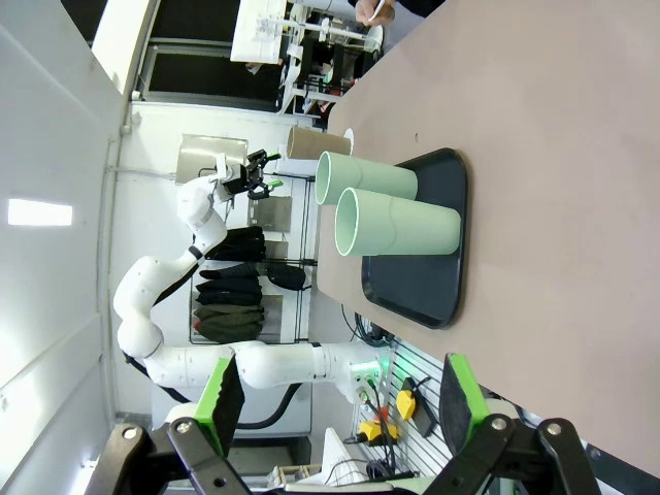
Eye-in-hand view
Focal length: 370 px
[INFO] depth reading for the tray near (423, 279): 1.9 ft
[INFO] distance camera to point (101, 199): 11.1 ft
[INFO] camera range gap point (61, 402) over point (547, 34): 6.7 ft
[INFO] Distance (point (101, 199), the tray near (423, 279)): 12.7 ft
